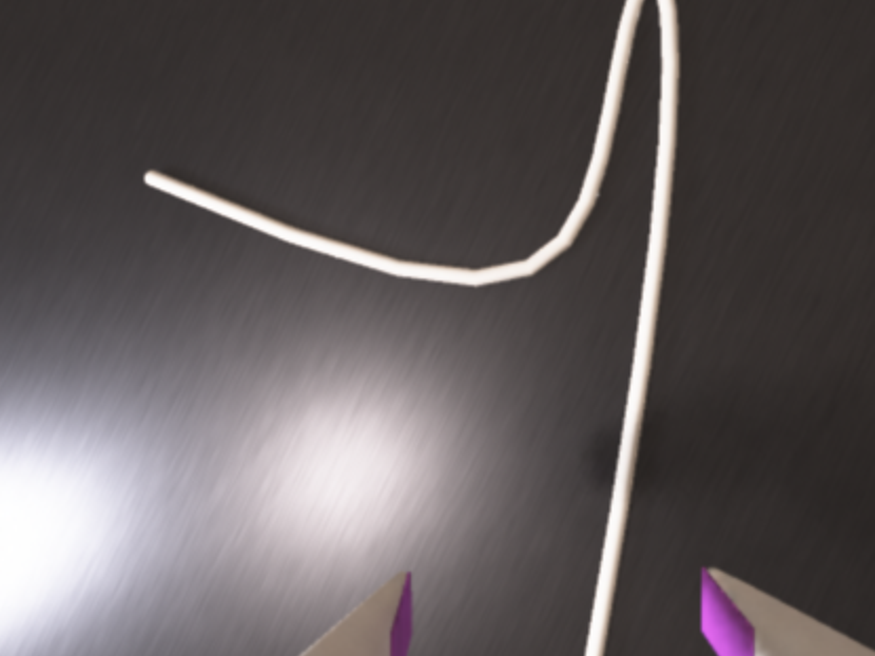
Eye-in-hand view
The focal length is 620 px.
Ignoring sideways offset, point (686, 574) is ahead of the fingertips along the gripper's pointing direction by 75mm.
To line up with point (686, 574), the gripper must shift right.
